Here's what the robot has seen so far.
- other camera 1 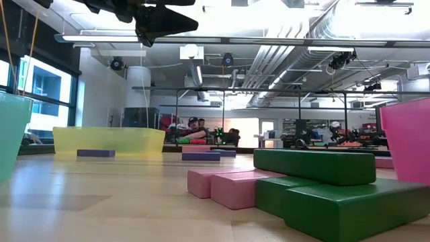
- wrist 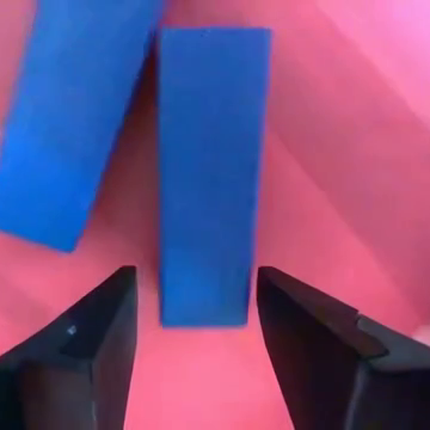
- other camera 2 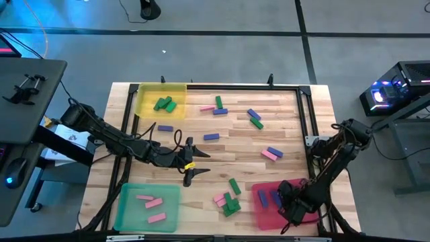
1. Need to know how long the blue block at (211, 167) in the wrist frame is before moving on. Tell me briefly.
Approximately 7.4 cm.
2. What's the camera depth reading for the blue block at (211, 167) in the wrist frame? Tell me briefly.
About 9.1 cm.
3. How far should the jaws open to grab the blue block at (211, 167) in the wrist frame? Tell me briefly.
I'd estimate 2.4 cm.
